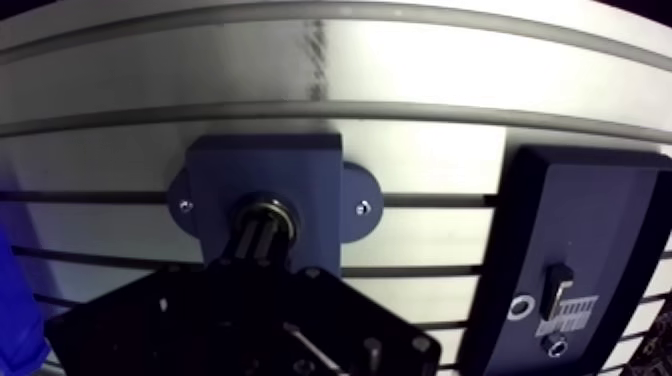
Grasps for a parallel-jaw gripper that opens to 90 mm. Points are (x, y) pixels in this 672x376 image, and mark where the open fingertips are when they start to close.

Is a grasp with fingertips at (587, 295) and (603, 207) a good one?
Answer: No

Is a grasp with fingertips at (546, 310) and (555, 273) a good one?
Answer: No

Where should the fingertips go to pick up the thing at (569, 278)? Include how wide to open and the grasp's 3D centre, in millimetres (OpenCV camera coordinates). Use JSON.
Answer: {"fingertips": [[530, 295], [570, 289]], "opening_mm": 34, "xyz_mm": [152, 66, 229]}

